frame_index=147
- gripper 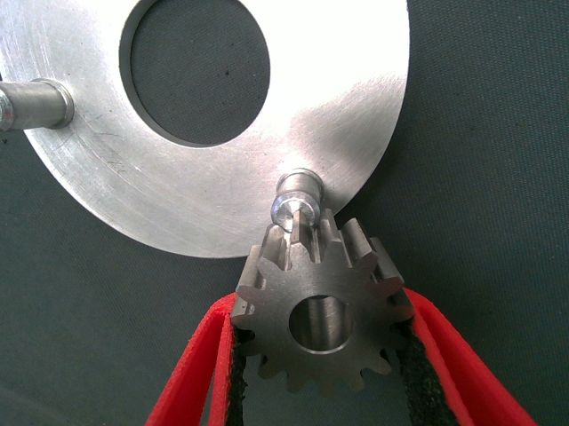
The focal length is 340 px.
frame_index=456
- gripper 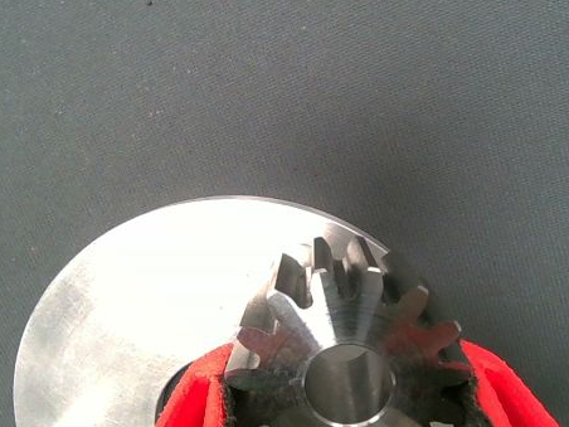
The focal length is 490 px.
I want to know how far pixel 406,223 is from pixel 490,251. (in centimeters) 2.4 cm
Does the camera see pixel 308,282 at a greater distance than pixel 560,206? no
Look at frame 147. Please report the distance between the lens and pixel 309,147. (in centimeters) 11.5 cm
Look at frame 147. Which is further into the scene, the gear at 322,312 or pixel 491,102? pixel 491,102
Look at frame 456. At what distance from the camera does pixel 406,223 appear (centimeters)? 13.1 cm
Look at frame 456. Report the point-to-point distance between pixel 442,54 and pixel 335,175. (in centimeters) 4.0 cm
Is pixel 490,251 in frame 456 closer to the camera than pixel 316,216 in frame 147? no
